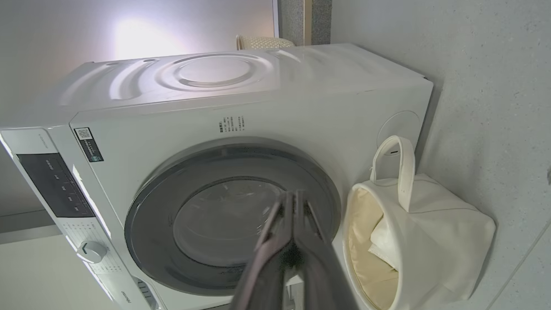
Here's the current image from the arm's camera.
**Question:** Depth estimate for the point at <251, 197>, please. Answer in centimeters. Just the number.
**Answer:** 65.3

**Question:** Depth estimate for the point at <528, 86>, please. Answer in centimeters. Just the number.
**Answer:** 40.2

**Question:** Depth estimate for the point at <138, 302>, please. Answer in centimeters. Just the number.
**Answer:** 72.9

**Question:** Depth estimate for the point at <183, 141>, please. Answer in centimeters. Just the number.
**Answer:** 52.7

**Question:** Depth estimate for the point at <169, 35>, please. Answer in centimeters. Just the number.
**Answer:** 128.6

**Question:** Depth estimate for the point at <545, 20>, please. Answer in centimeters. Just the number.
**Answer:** 36.5

